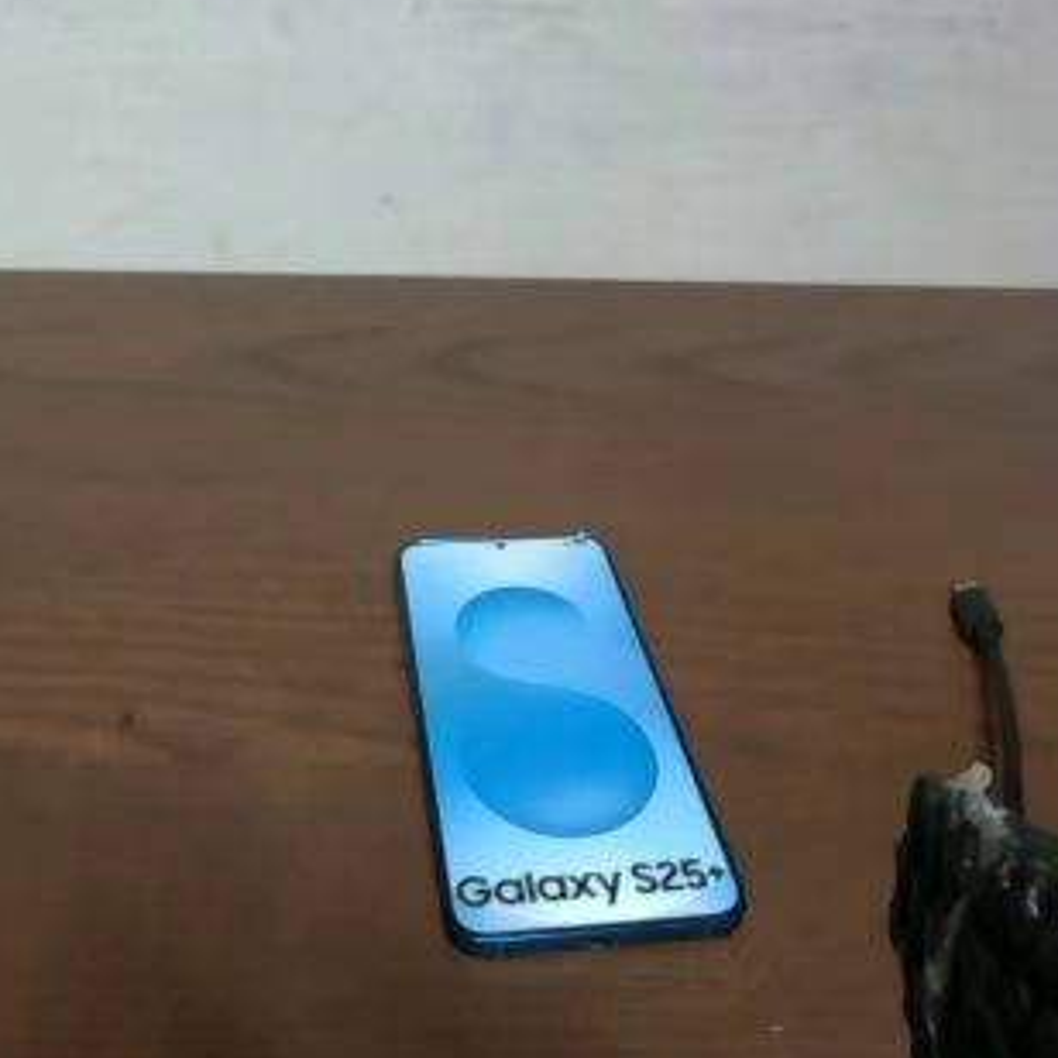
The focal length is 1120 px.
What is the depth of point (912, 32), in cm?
56.1
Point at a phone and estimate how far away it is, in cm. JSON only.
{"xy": [585, 863], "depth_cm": 28.1}
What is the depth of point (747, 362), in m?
0.541
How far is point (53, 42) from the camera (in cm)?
54.6
